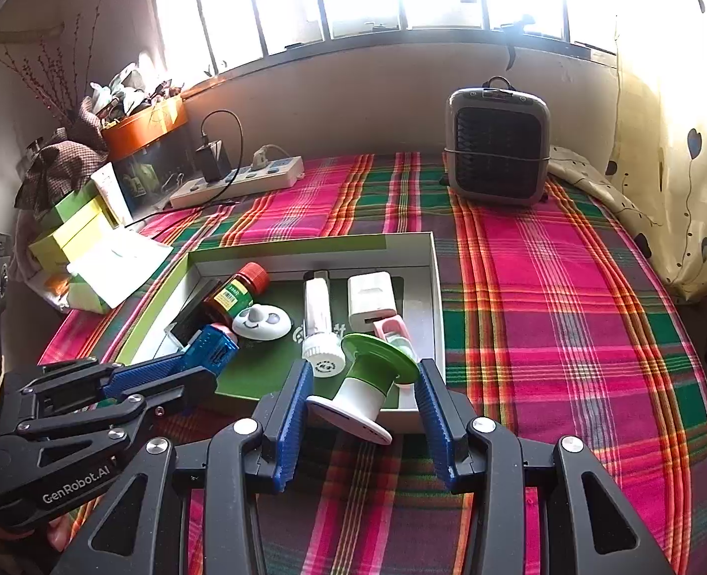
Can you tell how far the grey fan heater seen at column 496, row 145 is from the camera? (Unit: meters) About 0.271 meters.
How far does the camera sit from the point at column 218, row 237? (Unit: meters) About 0.358 meters.
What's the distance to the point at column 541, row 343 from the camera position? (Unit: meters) About 0.183 meters.
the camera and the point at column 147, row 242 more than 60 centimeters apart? No.
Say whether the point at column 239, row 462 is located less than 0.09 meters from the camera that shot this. Yes.
